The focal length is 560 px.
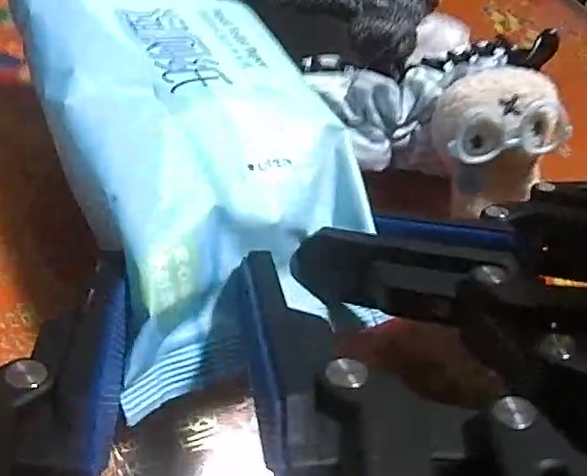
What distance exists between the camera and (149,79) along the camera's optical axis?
13.9 cm

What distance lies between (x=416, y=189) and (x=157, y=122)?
0.13 meters

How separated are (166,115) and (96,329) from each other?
61 millimetres

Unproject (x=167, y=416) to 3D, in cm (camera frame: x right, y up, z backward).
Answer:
(-3.2, -5.0, -14.4)

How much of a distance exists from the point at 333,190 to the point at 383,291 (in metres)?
0.03

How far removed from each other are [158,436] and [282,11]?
15.8 cm

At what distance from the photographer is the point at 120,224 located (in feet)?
0.38

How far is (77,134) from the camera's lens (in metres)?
0.13

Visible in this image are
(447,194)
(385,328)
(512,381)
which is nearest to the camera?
(512,381)

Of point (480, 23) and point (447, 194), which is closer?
point (447, 194)

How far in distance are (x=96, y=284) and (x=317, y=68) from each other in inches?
5.02

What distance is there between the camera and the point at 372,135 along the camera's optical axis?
0.20m

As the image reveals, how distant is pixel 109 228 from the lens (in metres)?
0.12

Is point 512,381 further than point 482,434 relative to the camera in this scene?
Yes

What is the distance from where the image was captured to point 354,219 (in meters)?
0.15

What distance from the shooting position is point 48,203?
171 millimetres

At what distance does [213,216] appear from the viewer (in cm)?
12.5

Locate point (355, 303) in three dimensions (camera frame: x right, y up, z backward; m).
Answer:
(0.016, -0.017, -0.138)

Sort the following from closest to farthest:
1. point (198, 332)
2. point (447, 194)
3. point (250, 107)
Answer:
point (198, 332) < point (250, 107) < point (447, 194)

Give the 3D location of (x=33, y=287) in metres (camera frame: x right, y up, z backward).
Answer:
(-0.075, -0.017, -0.152)

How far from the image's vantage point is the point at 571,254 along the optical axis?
0.15 meters

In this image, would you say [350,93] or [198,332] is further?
[350,93]

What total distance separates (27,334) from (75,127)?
61 millimetres
